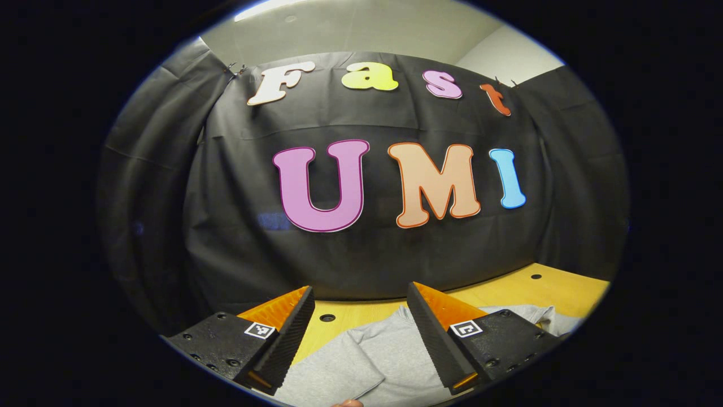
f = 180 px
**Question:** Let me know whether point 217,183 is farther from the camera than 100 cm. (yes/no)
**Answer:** no

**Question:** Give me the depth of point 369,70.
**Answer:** 61.2 cm

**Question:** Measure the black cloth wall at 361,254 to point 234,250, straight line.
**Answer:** 45.6 cm

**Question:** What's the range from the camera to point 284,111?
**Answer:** 57.8 cm

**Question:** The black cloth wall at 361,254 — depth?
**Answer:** 56.7 cm

